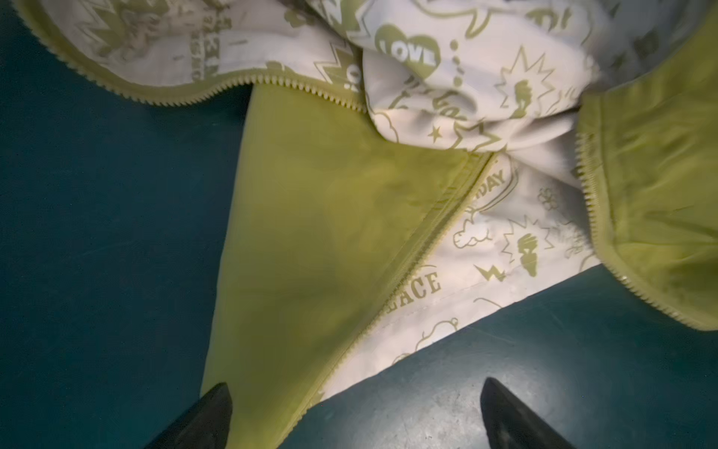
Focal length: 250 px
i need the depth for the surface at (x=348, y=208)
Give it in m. 0.141 m.
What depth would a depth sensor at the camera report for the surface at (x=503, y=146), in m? 0.139 m.
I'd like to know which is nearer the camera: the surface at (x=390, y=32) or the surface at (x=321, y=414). The surface at (x=390, y=32).
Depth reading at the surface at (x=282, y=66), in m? 0.139 m.
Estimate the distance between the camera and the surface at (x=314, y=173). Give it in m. 0.138 m.
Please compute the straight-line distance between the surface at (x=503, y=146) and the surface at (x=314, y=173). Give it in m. 0.105 m.
